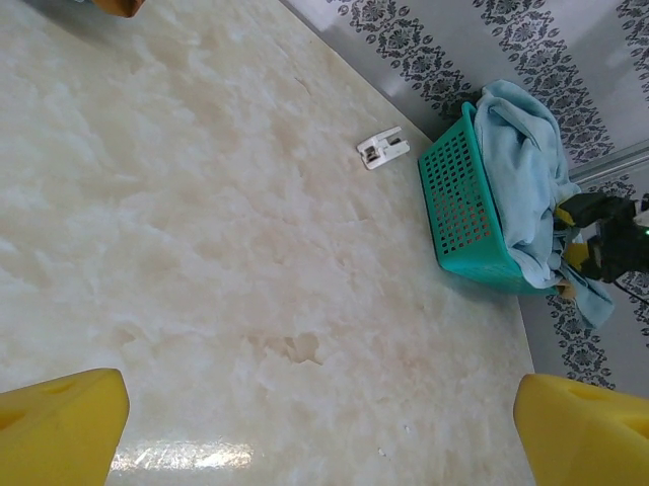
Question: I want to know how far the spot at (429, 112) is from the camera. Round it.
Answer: 68 cm

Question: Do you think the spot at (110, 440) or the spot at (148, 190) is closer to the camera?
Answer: The spot at (110, 440)

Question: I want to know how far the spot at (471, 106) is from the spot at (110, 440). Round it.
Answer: 61 cm

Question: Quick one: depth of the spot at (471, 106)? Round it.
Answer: 57 cm

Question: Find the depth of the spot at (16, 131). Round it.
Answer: 23 cm

